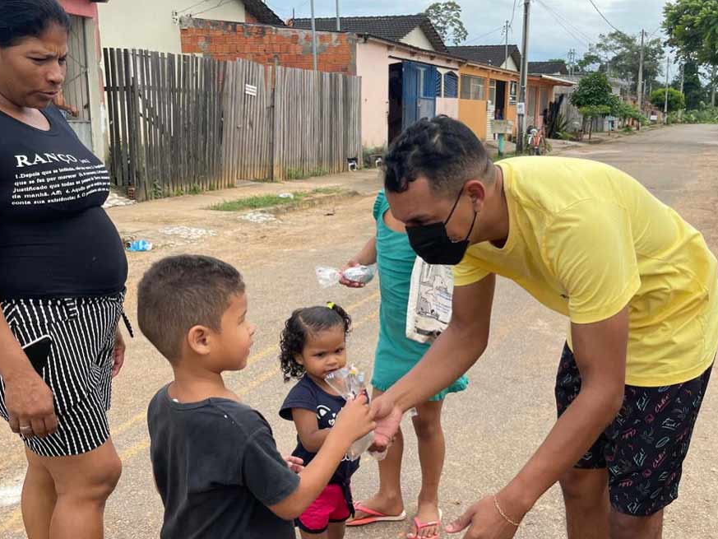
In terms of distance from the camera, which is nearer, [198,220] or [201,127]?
[198,220]

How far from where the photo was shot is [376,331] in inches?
240

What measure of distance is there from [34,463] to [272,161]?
47.1 ft

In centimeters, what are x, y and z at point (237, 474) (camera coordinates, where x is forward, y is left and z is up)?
(189, 30, -50)

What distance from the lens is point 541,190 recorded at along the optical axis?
2.07 m

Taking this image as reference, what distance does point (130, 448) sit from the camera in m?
3.89

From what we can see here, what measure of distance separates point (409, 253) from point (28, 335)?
156cm

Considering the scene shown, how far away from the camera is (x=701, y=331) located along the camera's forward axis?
96.5 inches

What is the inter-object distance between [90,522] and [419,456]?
1636 millimetres

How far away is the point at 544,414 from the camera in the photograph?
452 cm

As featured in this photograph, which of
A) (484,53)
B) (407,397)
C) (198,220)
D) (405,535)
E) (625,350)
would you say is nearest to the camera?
(625,350)

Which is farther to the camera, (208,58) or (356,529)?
(208,58)

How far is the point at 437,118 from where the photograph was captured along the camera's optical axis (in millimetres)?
2097

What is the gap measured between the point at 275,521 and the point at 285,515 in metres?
0.15

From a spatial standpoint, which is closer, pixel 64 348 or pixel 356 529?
pixel 64 348

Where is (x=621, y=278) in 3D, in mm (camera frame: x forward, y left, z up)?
(2002, -668, -23)

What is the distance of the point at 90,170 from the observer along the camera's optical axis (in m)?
2.36

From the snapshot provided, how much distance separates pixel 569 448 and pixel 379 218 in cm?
152

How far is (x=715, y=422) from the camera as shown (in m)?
4.47

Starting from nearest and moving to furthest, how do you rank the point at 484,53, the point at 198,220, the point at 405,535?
the point at 405,535 → the point at 198,220 → the point at 484,53

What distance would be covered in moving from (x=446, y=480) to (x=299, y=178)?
14271 mm

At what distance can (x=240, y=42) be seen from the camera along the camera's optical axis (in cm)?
2108

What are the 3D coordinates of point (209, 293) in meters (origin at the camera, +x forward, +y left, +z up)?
(2.01, 0.39, -0.06)
